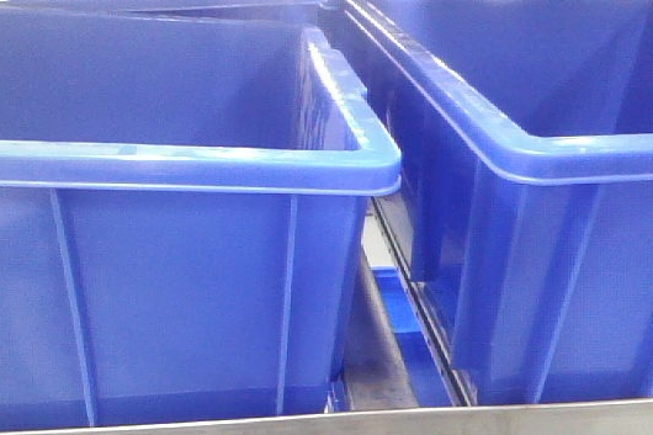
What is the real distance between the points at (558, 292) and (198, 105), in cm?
38.6
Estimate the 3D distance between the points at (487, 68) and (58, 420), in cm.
60.2
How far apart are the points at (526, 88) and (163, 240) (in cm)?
58.2
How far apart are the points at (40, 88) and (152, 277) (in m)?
0.356
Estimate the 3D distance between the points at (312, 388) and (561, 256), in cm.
14.6
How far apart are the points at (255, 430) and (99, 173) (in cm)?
16.0
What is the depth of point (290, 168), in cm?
25.1
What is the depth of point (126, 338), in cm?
30.7
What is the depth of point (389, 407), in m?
0.336
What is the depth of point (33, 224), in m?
0.269
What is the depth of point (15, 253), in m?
0.275
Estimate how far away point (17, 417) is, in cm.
33.0
